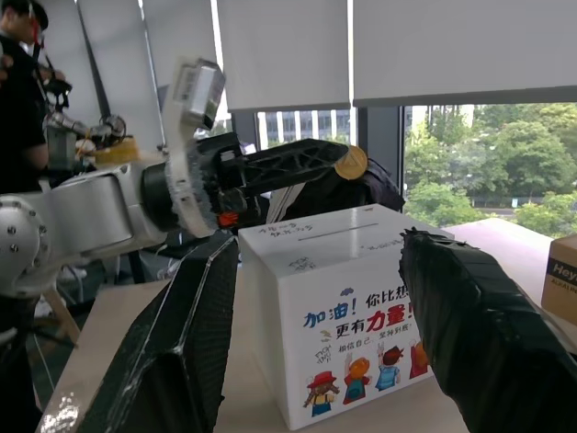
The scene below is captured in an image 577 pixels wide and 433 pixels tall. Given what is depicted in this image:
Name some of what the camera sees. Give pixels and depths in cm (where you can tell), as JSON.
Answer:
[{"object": "white box", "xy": [345, 308], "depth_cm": 29.1}, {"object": "gold coin", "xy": [351, 164]}]

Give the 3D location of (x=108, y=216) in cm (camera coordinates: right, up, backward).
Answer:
(-11.5, 0.0, -23.0)

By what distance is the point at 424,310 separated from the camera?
0.276ft

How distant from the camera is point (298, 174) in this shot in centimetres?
25.5

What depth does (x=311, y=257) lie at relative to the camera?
28.9cm

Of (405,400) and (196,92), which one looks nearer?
(196,92)

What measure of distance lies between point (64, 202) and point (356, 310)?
22.6cm

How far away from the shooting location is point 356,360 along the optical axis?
31.0cm

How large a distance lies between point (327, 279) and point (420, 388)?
15.9cm

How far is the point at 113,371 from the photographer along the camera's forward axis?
59 millimetres

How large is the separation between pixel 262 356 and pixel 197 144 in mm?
226

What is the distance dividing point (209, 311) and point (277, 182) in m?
0.189

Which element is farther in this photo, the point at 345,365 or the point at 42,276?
the point at 345,365

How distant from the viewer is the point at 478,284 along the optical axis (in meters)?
0.068

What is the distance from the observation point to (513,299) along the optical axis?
6.6cm

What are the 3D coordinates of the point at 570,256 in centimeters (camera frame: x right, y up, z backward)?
(31.3, -4.5, -40.3)

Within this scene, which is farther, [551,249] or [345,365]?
[551,249]

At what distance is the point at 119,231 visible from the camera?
233mm
